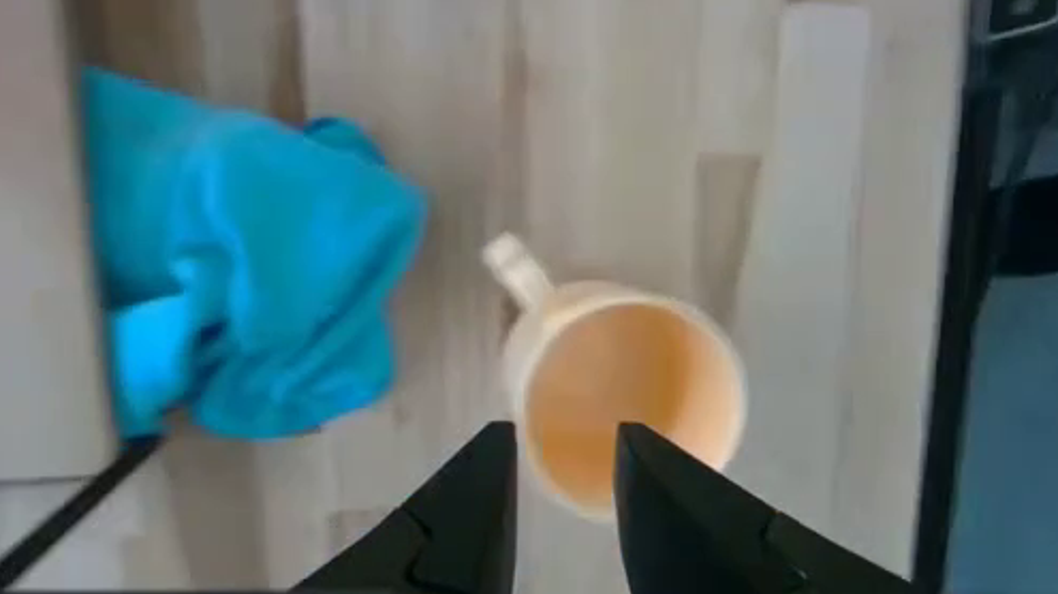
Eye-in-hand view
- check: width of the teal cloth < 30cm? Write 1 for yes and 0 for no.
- 1
